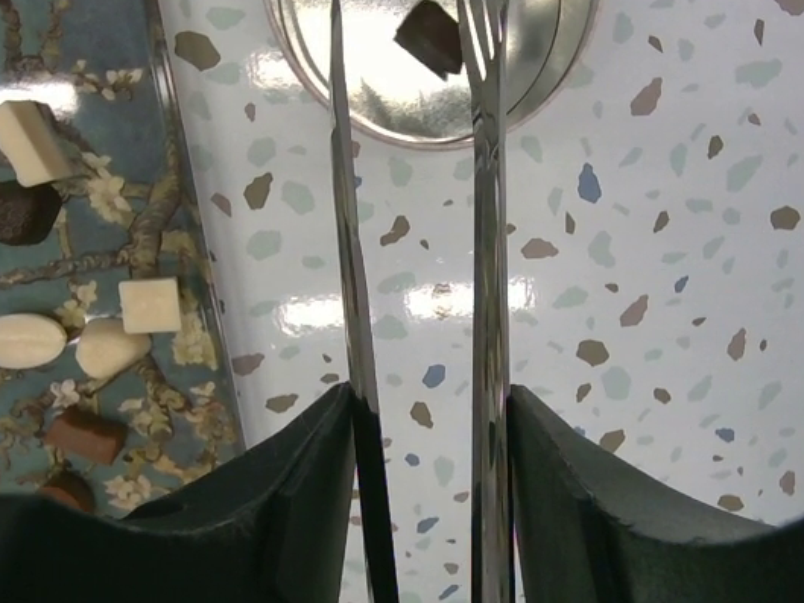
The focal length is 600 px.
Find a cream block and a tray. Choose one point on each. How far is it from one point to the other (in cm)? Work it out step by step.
Cream block: at (17, 123), depth ≈ 25.8 cm
Tray: at (56, 29), depth ≈ 26.7 cm
Difference across the image ≈ 4.7 cm
Depth difference = 26.7 - 25.8 = 0.9 cm
Total distance = √(difference across the image² + depth difference²) = √(4.7² + 0.9²) = 4.8 cm
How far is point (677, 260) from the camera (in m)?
0.349
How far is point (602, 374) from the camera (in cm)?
36.7
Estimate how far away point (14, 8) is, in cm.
26.2
